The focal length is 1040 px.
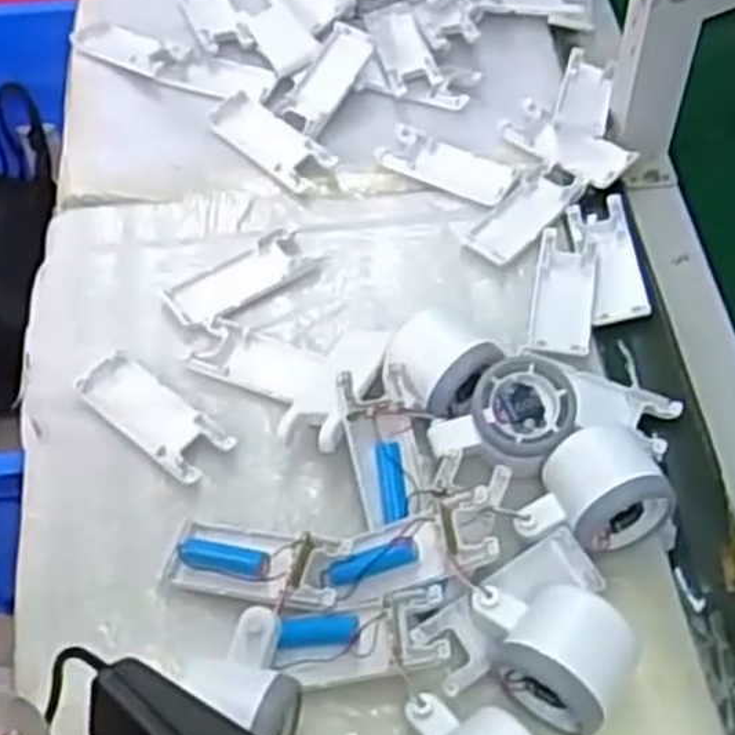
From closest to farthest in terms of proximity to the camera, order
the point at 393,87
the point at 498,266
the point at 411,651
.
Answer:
the point at 411,651 → the point at 498,266 → the point at 393,87

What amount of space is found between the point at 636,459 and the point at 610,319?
142mm

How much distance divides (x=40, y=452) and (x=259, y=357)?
0.144m

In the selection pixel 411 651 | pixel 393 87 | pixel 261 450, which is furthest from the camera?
pixel 393 87

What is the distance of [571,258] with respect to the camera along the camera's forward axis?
70.8 cm

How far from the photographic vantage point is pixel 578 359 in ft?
2.149

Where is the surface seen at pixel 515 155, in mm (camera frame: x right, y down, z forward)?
(111, -160, 776)

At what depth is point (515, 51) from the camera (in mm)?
836

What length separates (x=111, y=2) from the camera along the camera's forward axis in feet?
2.961

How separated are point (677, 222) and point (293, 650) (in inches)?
16.10

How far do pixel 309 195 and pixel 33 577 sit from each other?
1.063 ft

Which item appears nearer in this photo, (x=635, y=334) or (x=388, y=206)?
(x=635, y=334)

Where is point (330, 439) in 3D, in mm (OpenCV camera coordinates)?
(-21, 41, 604)

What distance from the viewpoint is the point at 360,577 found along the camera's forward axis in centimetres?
56.1

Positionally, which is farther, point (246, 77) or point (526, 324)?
point (246, 77)

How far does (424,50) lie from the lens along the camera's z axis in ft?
2.691

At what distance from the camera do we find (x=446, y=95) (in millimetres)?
807

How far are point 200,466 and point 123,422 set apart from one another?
0.057 metres

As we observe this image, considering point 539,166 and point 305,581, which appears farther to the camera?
point 539,166

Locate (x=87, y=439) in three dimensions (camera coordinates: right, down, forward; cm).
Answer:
(-16.8, 4.3, 63.4)

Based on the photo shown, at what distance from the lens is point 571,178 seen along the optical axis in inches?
29.60

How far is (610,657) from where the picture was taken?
0.501 metres
